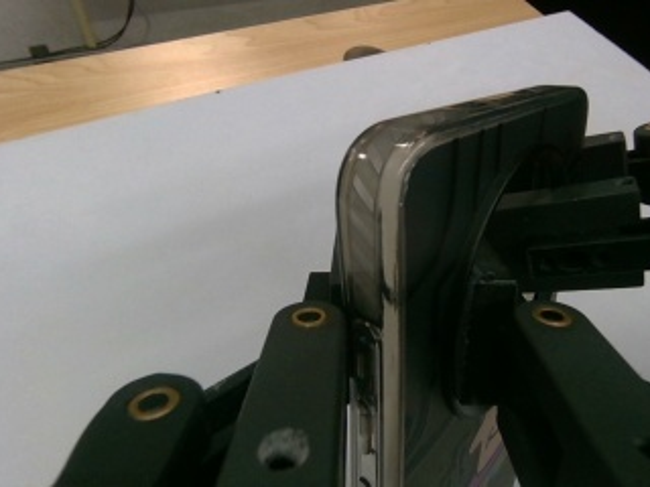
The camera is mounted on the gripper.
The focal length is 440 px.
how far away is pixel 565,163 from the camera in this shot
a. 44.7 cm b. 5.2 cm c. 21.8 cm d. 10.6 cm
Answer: d
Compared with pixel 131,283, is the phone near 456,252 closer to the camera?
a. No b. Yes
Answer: b
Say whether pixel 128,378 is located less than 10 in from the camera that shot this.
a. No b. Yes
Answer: b
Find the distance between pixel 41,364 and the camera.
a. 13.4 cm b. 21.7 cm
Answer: b
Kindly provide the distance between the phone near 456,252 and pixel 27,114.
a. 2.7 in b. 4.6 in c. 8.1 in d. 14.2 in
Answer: d
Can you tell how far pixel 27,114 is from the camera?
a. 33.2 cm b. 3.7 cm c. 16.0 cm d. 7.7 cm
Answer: a
